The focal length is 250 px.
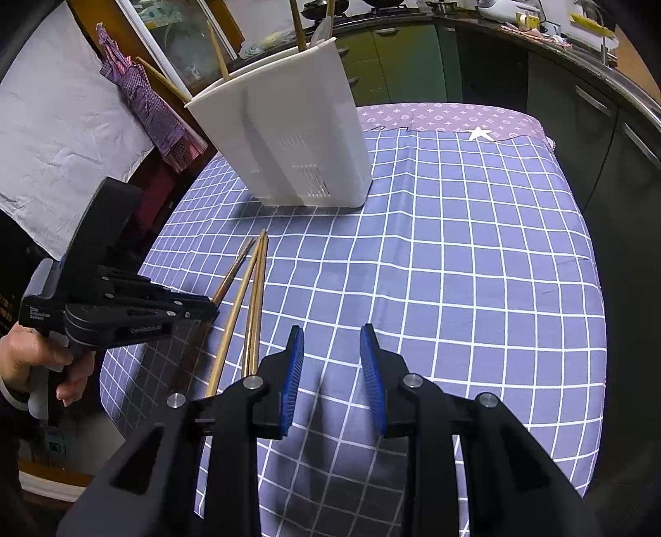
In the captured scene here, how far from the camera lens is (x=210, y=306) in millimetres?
225

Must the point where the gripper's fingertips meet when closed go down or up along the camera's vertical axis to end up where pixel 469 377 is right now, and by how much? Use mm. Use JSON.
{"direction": "down", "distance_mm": 33}

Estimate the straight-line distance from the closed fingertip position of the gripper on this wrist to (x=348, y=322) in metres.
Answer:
0.06

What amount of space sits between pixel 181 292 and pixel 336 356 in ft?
0.70

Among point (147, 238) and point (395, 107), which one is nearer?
point (395, 107)

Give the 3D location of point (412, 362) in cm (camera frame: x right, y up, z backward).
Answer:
(5.8, -6.2, -16.1)

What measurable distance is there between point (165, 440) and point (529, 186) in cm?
32.3

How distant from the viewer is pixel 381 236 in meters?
0.22

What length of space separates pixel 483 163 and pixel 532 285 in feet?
0.50

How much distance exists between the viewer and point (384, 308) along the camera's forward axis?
0.19 metres

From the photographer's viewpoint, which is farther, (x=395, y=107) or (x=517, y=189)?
(x=395, y=107)

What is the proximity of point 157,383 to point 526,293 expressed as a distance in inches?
14.49

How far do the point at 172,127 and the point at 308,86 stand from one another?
120.9 centimetres

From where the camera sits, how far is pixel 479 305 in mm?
163

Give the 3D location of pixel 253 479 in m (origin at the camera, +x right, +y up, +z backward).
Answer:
(-0.017, -0.048, -0.043)

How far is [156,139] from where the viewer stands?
93.4 cm

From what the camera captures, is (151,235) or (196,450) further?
(151,235)

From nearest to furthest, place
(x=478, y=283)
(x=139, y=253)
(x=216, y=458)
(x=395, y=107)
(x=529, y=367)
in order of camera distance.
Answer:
1. (x=216, y=458)
2. (x=529, y=367)
3. (x=478, y=283)
4. (x=395, y=107)
5. (x=139, y=253)

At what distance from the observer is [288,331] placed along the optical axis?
20.3cm

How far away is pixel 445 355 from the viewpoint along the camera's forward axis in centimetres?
15.5

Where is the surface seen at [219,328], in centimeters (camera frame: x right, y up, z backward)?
(-10.6, -5.4, -22.9)

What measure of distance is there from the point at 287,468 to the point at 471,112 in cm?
47.3

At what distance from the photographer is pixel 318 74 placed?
13.1 centimetres

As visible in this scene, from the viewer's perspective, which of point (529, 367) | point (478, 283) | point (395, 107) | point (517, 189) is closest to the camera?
point (529, 367)

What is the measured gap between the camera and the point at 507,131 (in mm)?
239

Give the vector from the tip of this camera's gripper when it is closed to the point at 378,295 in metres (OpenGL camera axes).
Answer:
(0.038, 0.019, -0.065)

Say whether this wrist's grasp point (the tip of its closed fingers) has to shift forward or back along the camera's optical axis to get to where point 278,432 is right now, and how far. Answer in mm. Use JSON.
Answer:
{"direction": "back", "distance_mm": 66}
